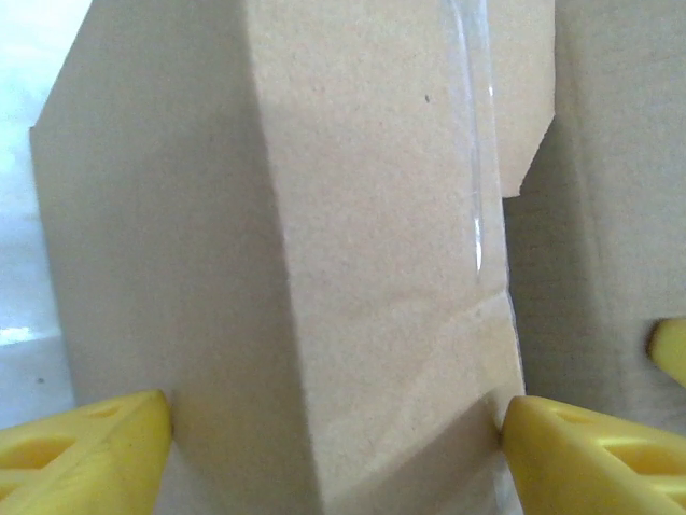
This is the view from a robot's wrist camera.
How far does the point at (195, 206) lie from the point of view of this shot?
[A] 5 centimetres
[B] 7 centimetres
[C] 16 centimetres
[D] 11 centimetres
[B]
Let me know the depth of the point at (341, 69).
[A] 13 centimetres
[B] 25 centimetres
[C] 7 centimetres
[D] 49 centimetres
[C]
Checking: how far is the point at (401, 329) from my camera right now?
[A] 26 centimetres
[B] 14 centimetres
[C] 8 centimetres
[D] 4 centimetres
[C]
Tell which is farther away: the point at (582, 235) or the point at (208, 109).
[A] the point at (582, 235)
[B] the point at (208, 109)
[A]
